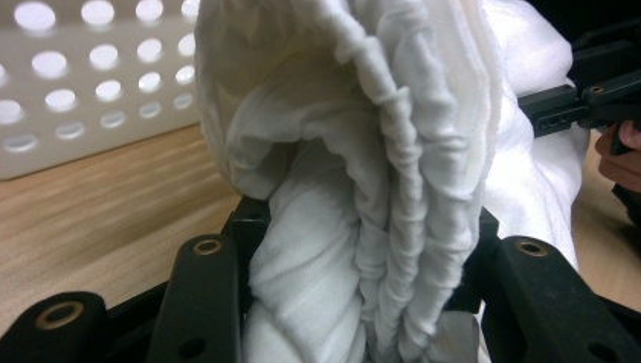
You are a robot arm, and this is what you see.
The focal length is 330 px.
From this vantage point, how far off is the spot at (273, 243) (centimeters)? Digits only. 7.3
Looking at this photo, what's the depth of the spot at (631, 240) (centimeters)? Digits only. 24.5
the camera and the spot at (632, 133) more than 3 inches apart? Yes.
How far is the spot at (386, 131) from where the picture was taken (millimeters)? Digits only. 58
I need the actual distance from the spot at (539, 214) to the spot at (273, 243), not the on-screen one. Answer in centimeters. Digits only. 10.0
